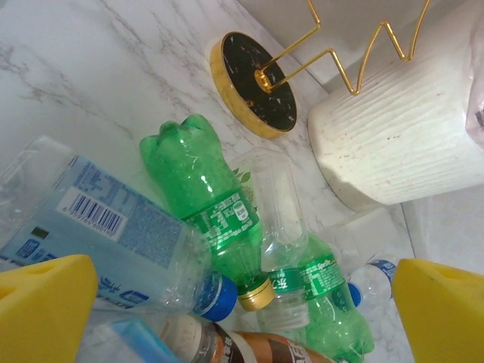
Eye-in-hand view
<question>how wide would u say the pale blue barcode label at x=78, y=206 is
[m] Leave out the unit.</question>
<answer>0.014</answer>
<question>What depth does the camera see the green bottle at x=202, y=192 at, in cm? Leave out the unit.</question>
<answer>21.5</answer>
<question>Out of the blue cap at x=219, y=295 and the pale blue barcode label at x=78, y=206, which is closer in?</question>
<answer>pale blue barcode label</answer>
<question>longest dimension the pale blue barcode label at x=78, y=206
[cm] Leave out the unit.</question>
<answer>3.2</answer>
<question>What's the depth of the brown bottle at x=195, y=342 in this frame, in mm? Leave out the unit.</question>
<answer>188</answer>
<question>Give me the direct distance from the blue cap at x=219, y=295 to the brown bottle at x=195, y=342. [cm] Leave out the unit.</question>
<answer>3.2</answer>
